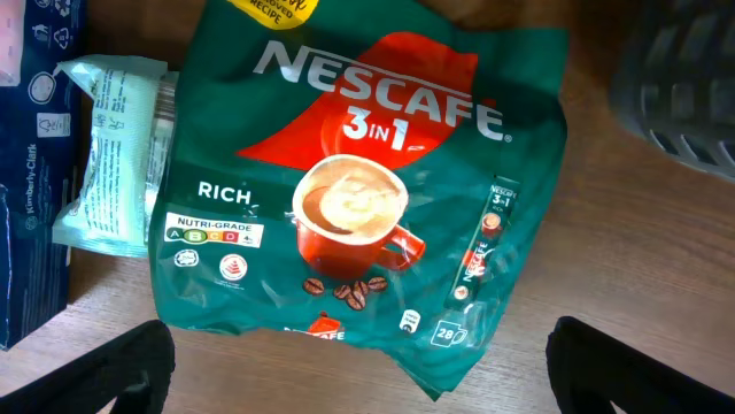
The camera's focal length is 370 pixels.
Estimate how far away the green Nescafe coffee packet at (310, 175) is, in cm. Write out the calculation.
True span ≈ 18.8 cm
Edges: (172, 147), (539, 223)
Span in the image = √((539 − 172)² + (223 − 147)²) = 375 px
Depth = focal length × true span ÷ span in the image = 370 × 18.8 ÷ 375 = 18.5 cm
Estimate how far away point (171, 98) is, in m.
0.207
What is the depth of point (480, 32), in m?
0.233
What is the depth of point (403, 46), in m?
0.211
